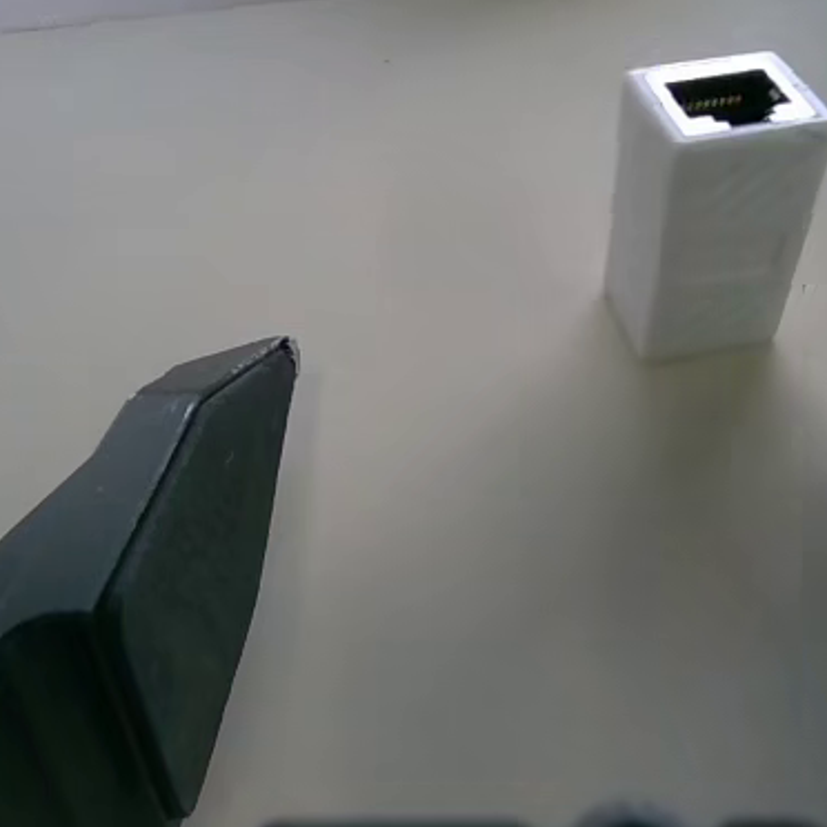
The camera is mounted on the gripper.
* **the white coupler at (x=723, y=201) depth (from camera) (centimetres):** 10.2
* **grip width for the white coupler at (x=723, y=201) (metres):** 0.025
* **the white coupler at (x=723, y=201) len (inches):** 1.5
